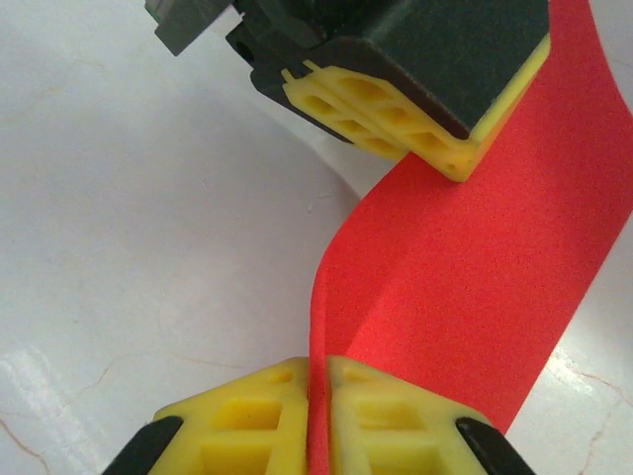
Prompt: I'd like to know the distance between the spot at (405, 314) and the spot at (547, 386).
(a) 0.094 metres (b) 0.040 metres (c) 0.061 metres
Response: (c) 0.061 metres

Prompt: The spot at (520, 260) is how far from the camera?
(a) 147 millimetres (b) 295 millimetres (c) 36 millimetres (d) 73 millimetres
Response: (a) 147 millimetres

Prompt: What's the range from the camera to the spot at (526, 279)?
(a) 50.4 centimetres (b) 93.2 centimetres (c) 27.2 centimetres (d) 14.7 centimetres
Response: (d) 14.7 centimetres

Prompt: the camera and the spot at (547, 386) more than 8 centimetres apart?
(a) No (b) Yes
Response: (b) Yes

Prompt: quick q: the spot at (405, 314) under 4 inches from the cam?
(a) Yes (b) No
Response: (b) No

